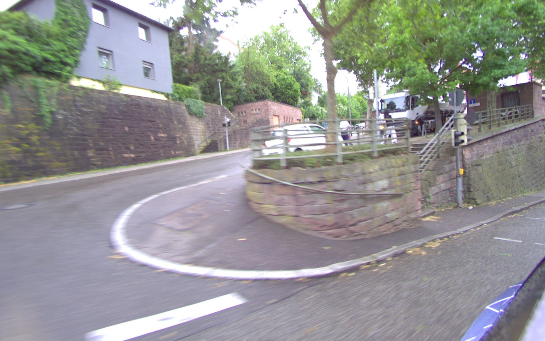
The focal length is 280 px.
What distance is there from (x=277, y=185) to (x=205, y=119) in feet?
82.8

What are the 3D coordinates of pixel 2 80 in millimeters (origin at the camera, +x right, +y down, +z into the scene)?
(-13183, -4108, 13927)

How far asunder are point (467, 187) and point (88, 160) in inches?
766

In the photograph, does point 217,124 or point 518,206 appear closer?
point 518,206

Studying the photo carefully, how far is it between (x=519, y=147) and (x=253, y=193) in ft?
55.2

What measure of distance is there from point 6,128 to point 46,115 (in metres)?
1.95

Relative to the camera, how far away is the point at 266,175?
579 centimetres

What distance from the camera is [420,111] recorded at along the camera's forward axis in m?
19.4

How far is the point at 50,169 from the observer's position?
1487cm

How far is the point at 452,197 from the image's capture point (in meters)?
10.5

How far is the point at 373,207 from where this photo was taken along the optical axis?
6139mm

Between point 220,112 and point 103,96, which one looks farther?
point 220,112

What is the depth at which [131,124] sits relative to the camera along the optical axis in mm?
19956

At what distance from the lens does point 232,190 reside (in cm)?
729

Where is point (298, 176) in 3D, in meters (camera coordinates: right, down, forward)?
(0.59, 0.18, 5.56)

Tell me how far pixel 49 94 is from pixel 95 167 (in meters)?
4.49

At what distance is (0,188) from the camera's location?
11639 millimetres

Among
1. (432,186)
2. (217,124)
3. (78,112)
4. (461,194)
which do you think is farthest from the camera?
(217,124)

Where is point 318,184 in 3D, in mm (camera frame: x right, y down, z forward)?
(980, 325, 5598)

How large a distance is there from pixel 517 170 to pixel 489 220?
361 inches

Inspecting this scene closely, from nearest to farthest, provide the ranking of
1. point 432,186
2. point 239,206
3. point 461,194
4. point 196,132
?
point 239,206 → point 432,186 → point 461,194 → point 196,132

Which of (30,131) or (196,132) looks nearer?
(30,131)

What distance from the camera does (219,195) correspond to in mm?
7105
